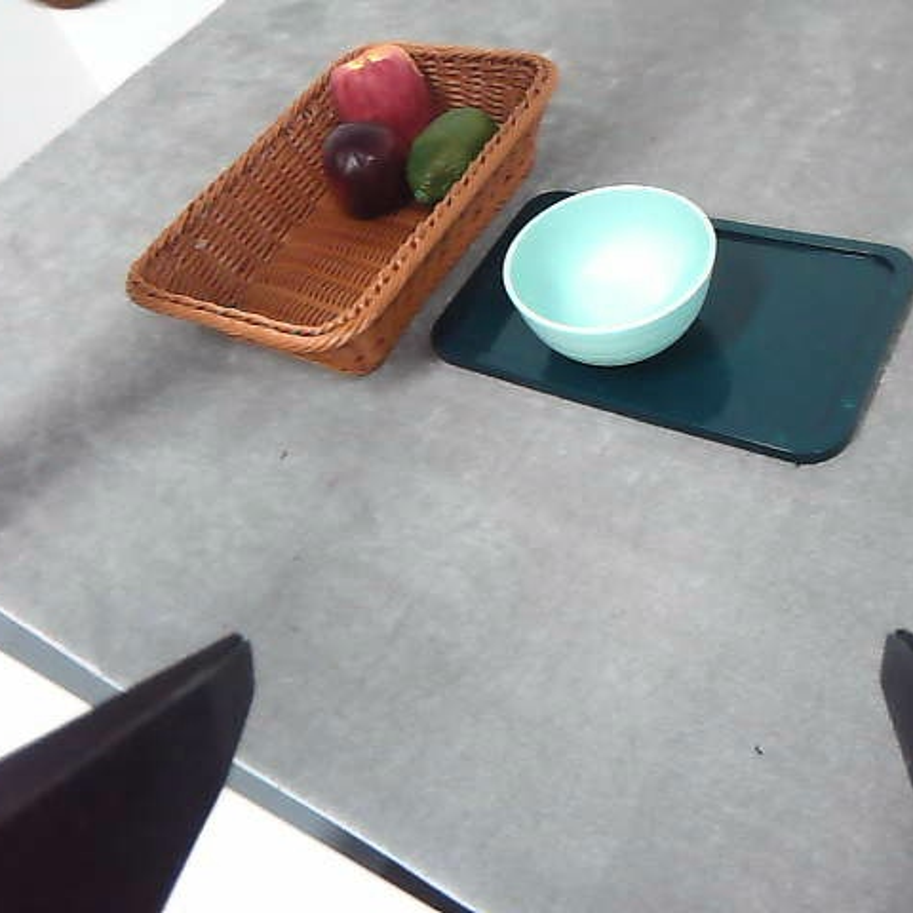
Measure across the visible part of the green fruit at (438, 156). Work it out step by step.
Real size ≈ 7.4 cm
Edge pixels: (412, 188), (479, 109)
Apparent size = √((479 − 412)² + (188 − 109)²) = 104 px
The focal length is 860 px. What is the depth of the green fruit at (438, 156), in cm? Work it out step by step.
Depth = focal length × real size / apparent size = 860 × 7.4 / 104 = 61.2 cm
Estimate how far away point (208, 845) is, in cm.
38.8
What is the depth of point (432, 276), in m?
0.56
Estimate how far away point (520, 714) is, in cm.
39.3
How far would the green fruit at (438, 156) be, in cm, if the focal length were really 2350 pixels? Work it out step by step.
Depth = focal length × real size / apparent size = 2350 × 7.4 / 104 = 167.2 cm
